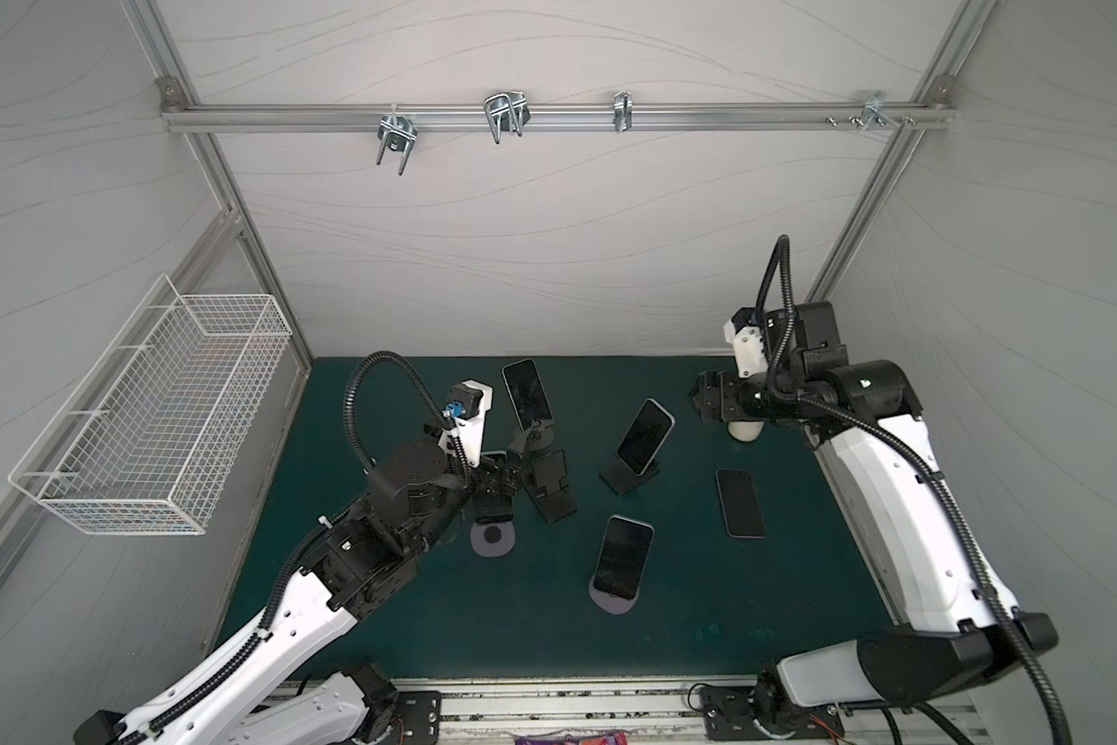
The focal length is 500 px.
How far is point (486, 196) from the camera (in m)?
0.94
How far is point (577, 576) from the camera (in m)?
0.94
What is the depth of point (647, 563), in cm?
78.4
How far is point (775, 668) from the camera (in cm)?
66.9
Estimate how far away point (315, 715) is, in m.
0.57
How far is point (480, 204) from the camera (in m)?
0.96
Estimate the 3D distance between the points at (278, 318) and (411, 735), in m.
0.66
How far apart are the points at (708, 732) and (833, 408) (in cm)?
55.7
